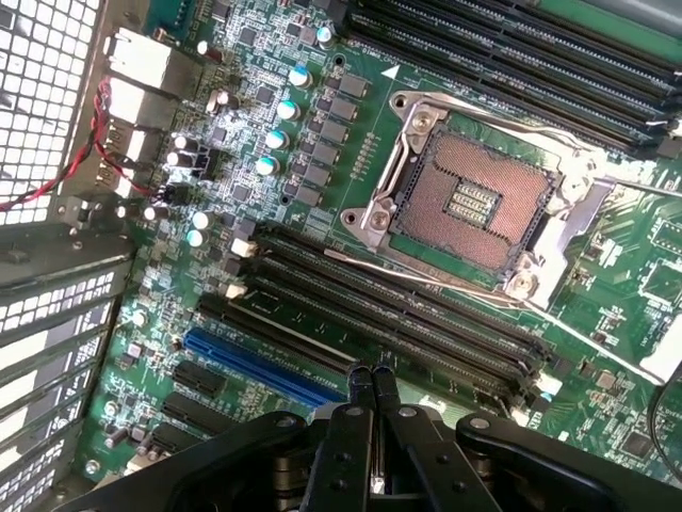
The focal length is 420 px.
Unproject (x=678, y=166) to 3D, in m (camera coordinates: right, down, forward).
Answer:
(0.140, -0.039, 0.171)

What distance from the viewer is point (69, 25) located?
148 mm

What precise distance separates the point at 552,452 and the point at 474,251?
0.11 meters

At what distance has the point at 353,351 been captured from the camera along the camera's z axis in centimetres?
18.0

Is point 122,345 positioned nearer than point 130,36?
No

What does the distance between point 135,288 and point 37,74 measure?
0.357 feet

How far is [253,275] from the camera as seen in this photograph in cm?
19.9

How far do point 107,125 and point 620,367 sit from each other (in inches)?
10.09

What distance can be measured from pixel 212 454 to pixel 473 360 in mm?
141

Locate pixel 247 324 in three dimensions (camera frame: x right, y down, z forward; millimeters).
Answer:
(-45, 31, 202)

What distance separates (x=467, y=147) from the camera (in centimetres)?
18.1

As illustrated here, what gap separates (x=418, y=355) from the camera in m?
0.20

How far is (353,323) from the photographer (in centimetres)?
20.5

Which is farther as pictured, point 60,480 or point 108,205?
point 60,480

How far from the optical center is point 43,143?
15.8cm

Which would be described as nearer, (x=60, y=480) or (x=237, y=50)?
(x=237, y=50)

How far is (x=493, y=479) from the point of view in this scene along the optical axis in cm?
9.8

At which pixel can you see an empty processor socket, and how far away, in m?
(469, 203), 0.186 m
